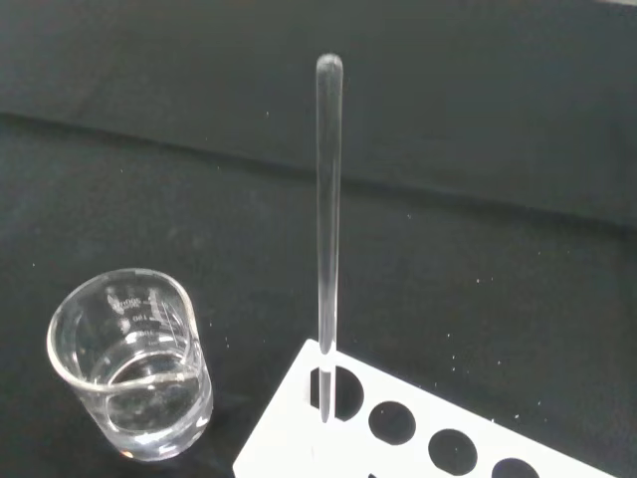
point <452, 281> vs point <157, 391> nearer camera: point <157, 391>
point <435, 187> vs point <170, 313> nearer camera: point <170, 313>
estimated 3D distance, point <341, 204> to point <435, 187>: 3 in
